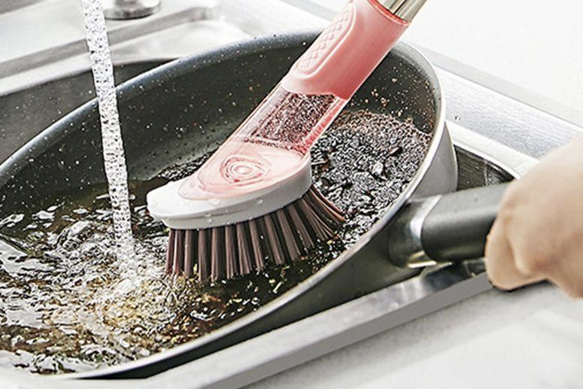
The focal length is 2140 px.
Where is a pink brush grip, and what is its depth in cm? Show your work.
Pixel: (347, 49)
Edges: (294, 92), (389, 11)
Size in pixels = sqrt((389 - 294)^2 + (92 - 11)^2) = 125 px
Real size ≈ 5.2 cm
Distance from the camera = focal length * real size / size in pixels = 2140 * 5.2 / 125 = 89.0 cm
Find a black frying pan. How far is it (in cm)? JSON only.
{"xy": [198, 129], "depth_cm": 101.7}
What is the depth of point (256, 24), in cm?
109.8
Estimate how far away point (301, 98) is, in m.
0.905
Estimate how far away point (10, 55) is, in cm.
106.9
